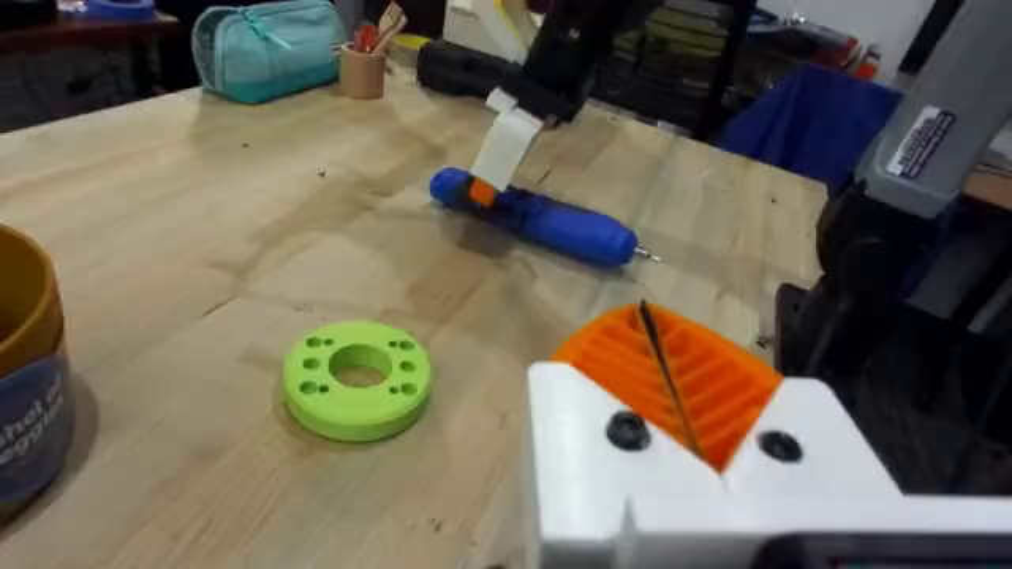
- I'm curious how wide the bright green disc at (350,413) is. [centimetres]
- Approximately 8.3cm.
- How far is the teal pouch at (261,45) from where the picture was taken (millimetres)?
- Approximately 667mm.
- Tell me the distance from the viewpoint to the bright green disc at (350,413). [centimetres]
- Approximately 32.0cm.
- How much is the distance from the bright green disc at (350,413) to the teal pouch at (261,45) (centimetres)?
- Approximately 53.1cm.
